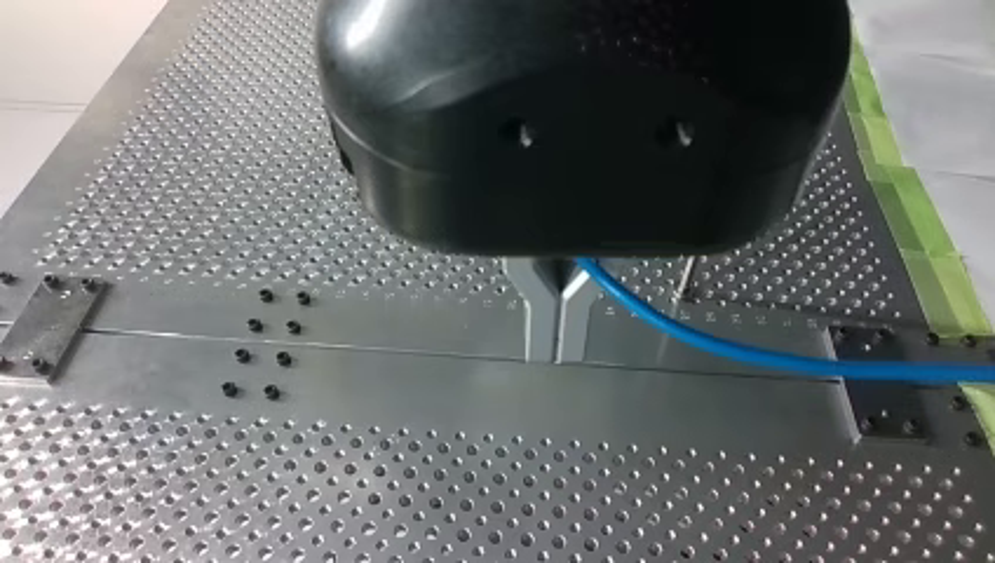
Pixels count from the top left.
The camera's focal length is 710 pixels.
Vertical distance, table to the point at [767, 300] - 0 cm
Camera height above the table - 44 cm
